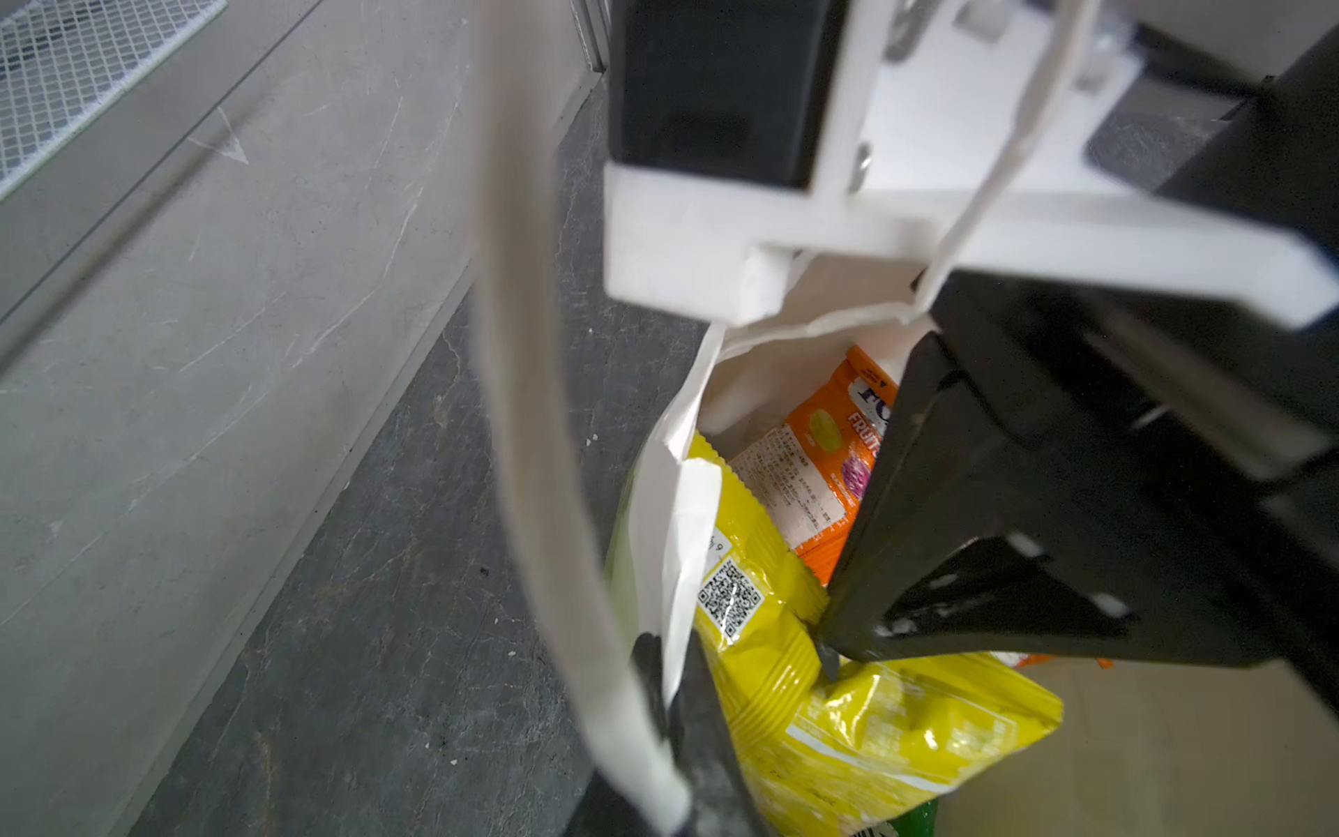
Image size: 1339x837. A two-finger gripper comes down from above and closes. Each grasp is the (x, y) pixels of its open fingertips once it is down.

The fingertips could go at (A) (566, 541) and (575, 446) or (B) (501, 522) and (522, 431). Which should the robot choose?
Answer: B

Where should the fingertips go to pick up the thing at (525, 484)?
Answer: [[506, 444], [537, 502]]

